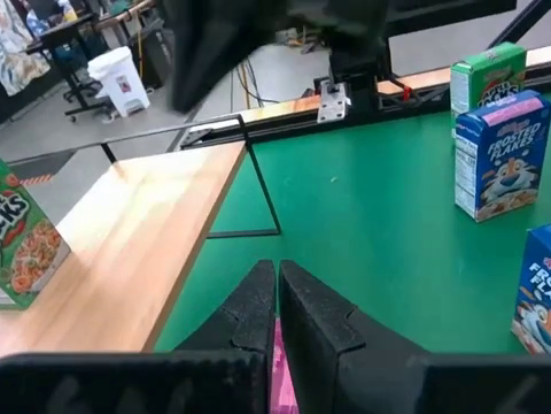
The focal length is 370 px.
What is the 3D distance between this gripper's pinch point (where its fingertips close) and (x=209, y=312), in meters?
0.360

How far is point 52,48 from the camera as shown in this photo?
11.717ft

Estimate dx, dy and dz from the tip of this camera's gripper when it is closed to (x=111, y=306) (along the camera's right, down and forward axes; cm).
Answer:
(-12.7, 5.7, 16.7)

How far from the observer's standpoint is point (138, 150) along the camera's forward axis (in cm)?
298.2

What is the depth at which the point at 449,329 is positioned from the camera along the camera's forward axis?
35.9 cm

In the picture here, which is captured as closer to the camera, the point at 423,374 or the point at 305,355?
the point at 423,374

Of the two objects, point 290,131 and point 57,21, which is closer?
point 290,131

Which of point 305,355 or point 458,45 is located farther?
point 458,45

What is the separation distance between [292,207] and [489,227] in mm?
249

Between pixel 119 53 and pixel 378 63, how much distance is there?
3544 mm

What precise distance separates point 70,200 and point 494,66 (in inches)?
108.16

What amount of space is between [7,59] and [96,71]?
2.092 m

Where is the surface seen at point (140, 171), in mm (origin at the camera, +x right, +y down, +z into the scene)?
(-167, -43, 447)

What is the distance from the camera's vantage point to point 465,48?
277.5 cm

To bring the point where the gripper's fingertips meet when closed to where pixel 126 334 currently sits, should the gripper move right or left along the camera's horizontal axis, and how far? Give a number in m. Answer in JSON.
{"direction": "left", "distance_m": 0.105}

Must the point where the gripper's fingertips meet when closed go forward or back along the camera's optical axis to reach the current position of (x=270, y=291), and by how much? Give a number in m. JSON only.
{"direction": "back", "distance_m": 0.027}

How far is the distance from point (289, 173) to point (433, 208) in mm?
235

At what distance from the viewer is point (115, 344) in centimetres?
24.7

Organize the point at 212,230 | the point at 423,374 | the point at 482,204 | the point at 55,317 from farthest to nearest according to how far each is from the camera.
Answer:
the point at 212,230, the point at 482,204, the point at 55,317, the point at 423,374

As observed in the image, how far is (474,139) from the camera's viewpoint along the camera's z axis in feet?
1.312

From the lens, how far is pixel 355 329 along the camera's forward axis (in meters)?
0.067

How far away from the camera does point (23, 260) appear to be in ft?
1.001

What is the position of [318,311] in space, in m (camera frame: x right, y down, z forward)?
(0.008, 0.020, 0.073)

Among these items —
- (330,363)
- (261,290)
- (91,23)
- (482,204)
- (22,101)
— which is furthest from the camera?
(22,101)

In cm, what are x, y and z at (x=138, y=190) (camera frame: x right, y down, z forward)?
(-15.7, -1.9, 41.3)

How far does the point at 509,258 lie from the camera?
40.4 cm

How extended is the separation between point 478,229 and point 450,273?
7.4 cm
